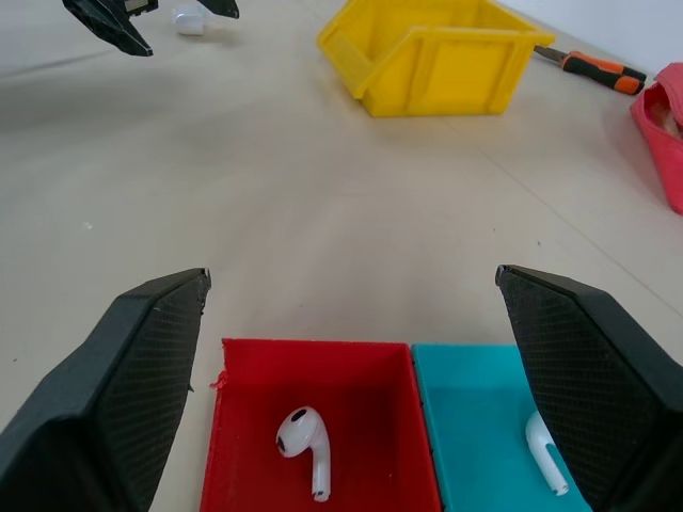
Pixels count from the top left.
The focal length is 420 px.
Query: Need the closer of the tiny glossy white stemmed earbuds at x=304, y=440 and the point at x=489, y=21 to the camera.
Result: tiny glossy white stemmed earbuds at x=304, y=440
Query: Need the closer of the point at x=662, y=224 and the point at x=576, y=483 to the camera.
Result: point at x=576, y=483
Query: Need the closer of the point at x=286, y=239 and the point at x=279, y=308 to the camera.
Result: point at x=279, y=308
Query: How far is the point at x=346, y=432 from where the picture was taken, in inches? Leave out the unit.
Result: 7.3
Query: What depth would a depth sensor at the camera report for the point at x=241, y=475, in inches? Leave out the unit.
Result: 6.7
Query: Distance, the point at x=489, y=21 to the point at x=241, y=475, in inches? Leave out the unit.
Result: 19.9
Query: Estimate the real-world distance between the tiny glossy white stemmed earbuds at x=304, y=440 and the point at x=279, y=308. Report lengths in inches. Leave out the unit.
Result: 3.2
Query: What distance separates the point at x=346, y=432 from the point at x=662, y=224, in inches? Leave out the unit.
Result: 12.9
